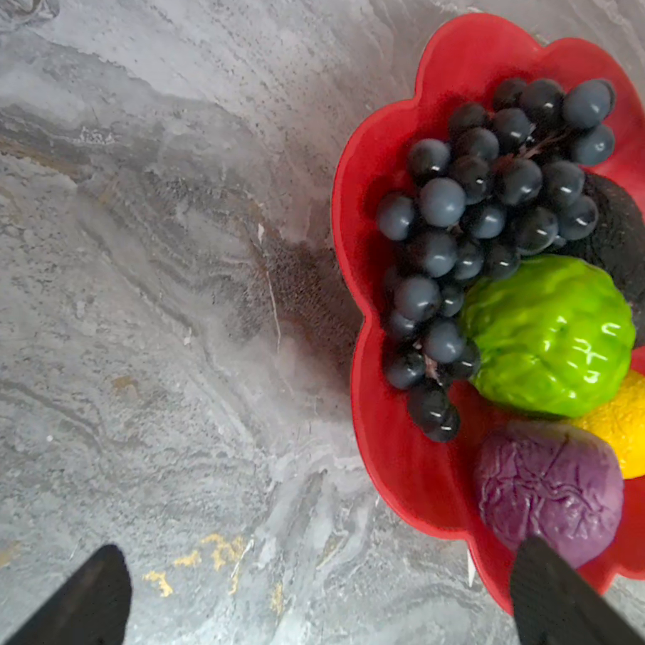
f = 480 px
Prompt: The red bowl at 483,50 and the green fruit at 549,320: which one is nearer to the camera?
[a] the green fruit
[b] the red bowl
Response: [a]

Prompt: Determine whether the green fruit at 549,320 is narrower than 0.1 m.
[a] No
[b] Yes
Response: [b]

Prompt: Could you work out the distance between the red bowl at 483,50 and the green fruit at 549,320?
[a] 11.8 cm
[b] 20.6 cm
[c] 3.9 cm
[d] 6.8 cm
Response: [a]

